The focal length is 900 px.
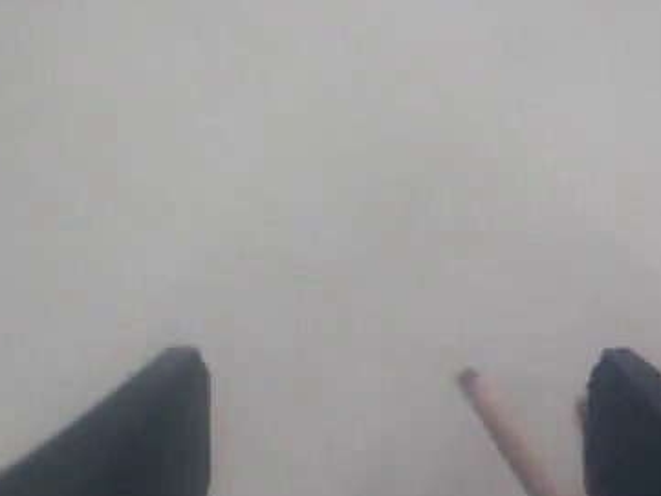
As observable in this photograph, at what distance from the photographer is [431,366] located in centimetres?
34.4

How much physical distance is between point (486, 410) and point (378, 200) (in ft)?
0.311

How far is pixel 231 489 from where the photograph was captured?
0.308m

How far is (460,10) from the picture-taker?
42.9 cm

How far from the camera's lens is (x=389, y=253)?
1.186ft

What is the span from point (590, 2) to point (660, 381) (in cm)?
39.3

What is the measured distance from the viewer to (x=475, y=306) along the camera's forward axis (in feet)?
1.182

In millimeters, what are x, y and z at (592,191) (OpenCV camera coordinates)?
(119, -26, 401)

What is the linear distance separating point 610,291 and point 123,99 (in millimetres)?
216

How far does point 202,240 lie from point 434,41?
0.153 metres

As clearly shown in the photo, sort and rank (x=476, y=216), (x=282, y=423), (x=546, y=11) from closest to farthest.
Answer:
(x=282, y=423), (x=476, y=216), (x=546, y=11)

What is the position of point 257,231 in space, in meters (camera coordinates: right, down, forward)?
(-0.028, -0.007, 0.351)

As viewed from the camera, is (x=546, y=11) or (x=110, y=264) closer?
(x=110, y=264)

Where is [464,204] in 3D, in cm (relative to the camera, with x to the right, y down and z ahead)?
(5.7, -1.9, 38.1)

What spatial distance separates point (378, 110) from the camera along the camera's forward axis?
0.391 m

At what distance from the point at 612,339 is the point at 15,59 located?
0.263m

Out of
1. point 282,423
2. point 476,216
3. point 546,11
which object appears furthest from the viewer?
point 546,11

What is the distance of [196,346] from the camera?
326mm

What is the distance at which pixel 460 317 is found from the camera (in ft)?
1.170

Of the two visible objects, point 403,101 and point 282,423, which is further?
point 403,101

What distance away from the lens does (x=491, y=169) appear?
1.288ft

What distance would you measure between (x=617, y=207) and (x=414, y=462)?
0.156 meters

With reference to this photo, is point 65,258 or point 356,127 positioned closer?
point 65,258
